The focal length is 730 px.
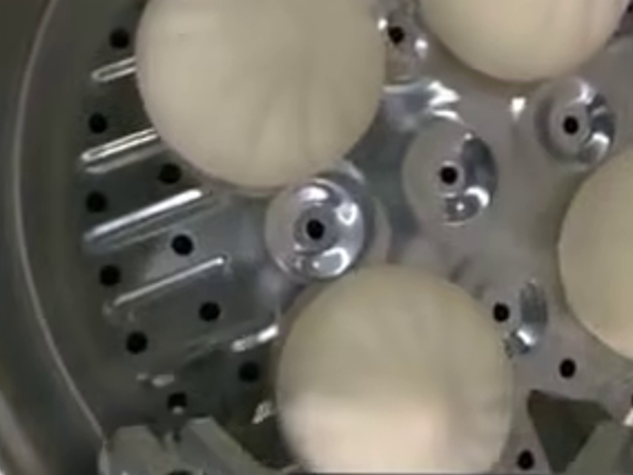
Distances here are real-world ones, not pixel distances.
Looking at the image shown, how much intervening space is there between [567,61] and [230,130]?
11.3 centimetres

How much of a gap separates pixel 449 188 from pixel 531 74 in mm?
47

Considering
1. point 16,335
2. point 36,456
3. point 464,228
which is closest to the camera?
point 36,456

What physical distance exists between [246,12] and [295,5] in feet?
0.04

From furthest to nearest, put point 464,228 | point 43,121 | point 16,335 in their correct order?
1. point 464,228
2. point 43,121
3. point 16,335

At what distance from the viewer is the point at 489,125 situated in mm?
256

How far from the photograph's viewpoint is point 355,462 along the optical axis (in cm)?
23.2

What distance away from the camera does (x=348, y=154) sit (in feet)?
0.81

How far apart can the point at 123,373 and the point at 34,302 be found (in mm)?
35

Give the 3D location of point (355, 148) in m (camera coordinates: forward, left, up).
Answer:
(0.247, -0.014, 0.030)

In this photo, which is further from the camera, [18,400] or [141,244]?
[141,244]

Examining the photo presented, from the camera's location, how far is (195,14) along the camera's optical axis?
0.20m

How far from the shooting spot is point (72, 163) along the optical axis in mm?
229

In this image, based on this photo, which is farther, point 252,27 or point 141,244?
point 141,244

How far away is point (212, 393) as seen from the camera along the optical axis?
0.774 feet

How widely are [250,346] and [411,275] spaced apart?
58 millimetres

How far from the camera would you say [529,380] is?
0.26 m

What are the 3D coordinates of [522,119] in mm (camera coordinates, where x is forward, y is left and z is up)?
(258, -74, 42)

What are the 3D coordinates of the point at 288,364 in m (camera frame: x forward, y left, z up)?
(0.243, 0.009, -0.042)

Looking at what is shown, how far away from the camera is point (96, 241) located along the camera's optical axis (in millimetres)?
231

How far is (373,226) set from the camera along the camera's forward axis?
24.7cm

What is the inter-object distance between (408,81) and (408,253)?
0.06 meters

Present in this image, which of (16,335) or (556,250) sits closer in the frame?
(16,335)
